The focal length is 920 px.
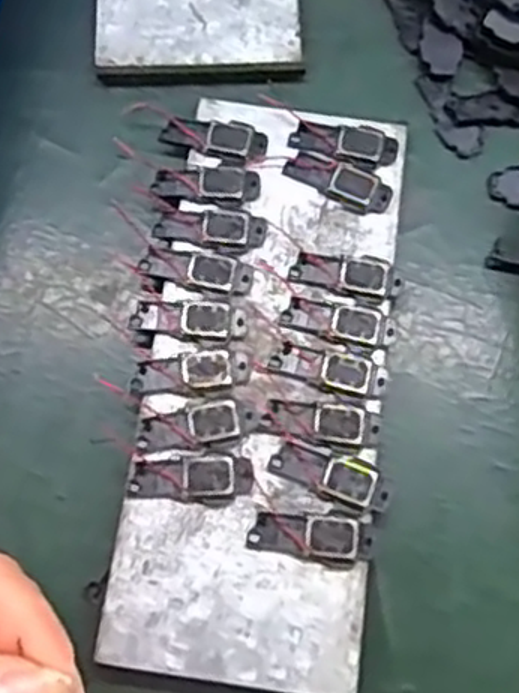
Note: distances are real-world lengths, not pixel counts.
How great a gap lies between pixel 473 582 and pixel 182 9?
0.767ft

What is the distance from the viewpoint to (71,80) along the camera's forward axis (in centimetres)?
34.9

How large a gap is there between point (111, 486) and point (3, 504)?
3.6 cm

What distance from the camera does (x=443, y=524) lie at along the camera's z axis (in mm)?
311

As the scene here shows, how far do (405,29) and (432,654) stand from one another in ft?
0.755

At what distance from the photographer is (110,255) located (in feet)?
1.081

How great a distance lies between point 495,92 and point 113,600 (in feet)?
0.754

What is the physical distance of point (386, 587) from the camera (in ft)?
0.992

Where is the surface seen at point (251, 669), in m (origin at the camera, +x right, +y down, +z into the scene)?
(-0.003, 0.096, 0.290)

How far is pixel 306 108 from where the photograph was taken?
1.133 feet

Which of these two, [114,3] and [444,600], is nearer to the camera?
[444,600]

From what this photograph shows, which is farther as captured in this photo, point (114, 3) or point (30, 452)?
point (114, 3)

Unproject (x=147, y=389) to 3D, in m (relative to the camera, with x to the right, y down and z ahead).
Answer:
(-0.037, 0.014, 0.312)

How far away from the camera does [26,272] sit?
1.081ft

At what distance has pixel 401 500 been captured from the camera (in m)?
0.312

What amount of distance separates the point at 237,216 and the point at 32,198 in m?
0.077

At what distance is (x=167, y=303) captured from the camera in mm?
319

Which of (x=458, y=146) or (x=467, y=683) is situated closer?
(x=467, y=683)

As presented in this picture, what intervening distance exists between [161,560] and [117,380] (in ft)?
0.203

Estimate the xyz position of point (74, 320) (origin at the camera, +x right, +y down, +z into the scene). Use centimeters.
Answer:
(-6.6, -1.0, 32.7)

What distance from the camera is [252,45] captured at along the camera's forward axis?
0.348 metres
